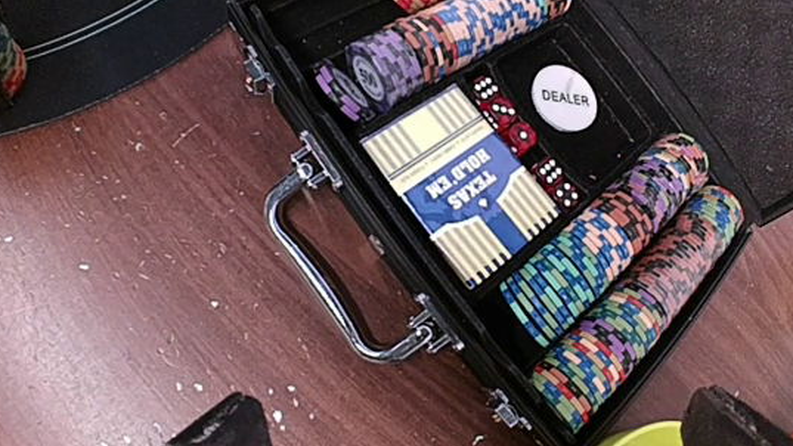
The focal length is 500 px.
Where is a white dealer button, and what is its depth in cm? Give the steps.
Location: (561, 95)
Edge pixels: (538, 72), (589, 123)
Apparent size = √((589 - 538)² + (123 - 72)²) = 72 px
Physical size ≈ 4.7 cm
Distance from the camera = focal length · physical size / apparent size = 500 · 4.7 / 72 = 32.6 cm
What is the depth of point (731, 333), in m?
0.311
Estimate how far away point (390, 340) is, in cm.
23.7
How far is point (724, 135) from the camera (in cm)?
31.2
